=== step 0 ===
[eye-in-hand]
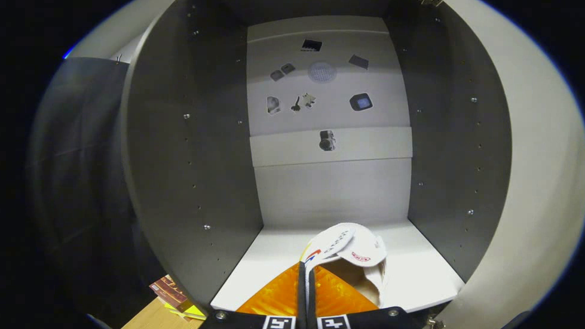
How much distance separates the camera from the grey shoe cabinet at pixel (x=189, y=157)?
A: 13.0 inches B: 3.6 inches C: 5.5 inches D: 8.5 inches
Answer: D
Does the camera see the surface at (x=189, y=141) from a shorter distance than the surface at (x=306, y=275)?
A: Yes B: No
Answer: B
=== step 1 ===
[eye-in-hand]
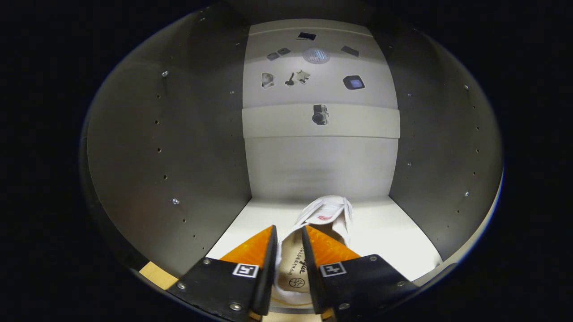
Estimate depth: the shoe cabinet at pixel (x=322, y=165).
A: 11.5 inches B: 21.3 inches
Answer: A
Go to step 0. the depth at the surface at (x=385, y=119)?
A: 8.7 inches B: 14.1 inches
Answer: B
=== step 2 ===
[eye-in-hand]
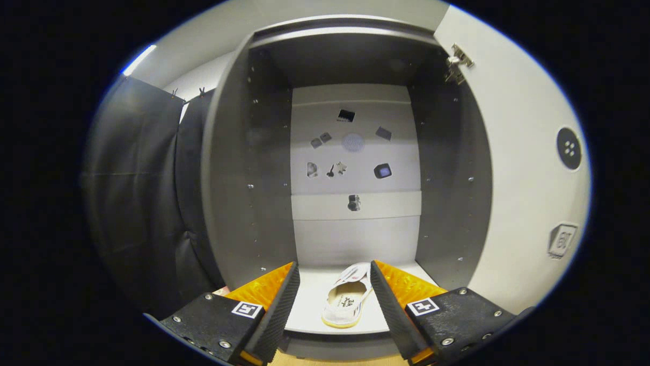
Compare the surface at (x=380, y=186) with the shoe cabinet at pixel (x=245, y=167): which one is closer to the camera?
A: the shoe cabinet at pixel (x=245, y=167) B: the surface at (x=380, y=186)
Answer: A
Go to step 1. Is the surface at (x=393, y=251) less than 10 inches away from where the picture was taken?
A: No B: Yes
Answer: B
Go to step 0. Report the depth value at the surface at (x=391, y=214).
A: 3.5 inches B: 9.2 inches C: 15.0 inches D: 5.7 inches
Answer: C
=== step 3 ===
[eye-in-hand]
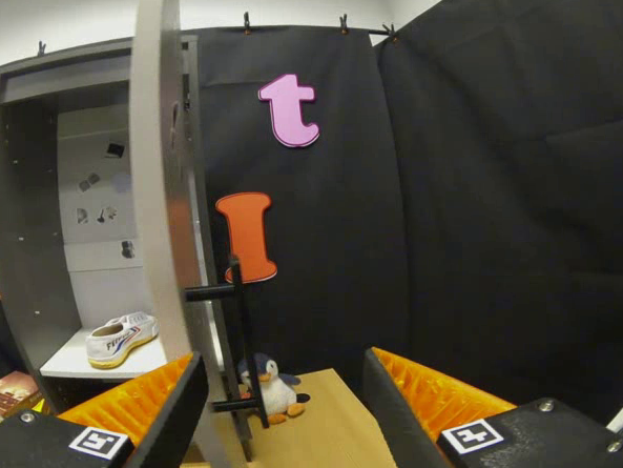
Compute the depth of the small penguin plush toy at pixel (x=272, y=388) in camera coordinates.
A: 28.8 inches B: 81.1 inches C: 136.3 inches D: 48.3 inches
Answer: A
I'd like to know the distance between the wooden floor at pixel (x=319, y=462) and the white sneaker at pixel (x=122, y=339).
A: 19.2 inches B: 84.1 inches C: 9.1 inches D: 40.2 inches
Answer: A
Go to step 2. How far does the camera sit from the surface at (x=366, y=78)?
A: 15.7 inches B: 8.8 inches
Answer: A
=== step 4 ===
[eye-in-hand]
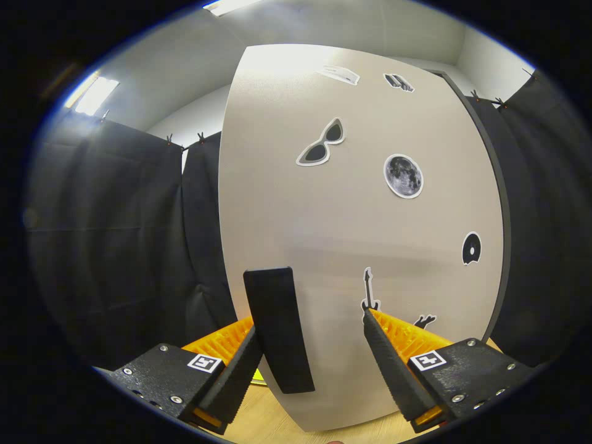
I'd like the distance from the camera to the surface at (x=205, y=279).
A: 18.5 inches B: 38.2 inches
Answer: B
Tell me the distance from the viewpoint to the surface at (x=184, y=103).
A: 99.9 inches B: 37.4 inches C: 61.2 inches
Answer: C
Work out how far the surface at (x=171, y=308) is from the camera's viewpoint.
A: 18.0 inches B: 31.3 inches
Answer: B
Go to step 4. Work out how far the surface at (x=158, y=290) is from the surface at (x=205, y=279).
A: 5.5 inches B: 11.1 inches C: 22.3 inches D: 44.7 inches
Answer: B
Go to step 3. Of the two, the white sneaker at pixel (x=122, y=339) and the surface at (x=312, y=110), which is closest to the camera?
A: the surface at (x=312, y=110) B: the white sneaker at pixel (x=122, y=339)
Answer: B
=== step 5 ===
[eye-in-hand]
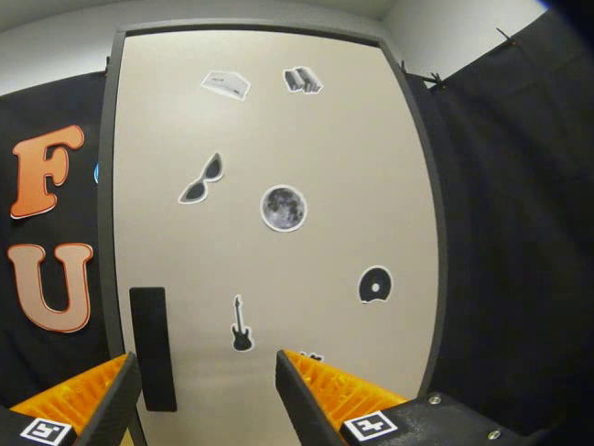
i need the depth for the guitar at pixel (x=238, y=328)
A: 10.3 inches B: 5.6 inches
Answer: A
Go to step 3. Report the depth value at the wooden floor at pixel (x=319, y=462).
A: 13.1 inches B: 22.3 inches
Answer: B
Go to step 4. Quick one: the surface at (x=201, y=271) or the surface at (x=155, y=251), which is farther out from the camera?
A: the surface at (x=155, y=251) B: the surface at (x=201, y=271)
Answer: B
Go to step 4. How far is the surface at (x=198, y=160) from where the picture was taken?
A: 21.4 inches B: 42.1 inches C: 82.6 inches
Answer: B
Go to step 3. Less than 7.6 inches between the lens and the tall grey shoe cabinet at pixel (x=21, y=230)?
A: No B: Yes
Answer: A
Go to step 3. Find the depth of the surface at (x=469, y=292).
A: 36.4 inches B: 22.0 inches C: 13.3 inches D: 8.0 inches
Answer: A
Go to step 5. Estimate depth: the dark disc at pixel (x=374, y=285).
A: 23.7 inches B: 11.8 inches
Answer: B
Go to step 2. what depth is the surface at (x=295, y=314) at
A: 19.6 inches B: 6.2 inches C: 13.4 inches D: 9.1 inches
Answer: D
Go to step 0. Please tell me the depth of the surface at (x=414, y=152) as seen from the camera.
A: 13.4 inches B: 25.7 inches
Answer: A
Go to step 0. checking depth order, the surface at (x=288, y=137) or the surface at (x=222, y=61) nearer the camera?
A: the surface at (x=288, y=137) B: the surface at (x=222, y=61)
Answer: B
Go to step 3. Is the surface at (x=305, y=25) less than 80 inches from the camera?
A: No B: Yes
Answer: B
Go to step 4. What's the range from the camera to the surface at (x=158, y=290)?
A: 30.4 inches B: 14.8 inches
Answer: A
